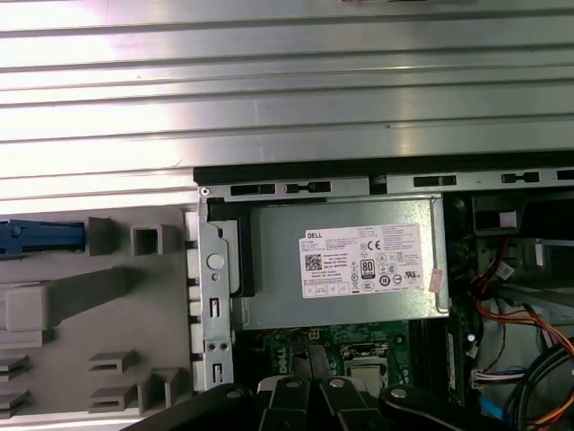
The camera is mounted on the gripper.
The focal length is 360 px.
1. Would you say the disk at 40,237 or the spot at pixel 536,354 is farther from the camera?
The spot at pixel 536,354.
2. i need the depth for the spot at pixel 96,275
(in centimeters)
31.6 cm.
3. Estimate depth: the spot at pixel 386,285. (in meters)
0.223 m.
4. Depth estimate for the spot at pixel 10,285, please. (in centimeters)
36.0 cm.
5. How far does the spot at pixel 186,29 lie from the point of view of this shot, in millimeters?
388 mm.
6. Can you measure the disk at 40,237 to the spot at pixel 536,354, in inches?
18.3 in.
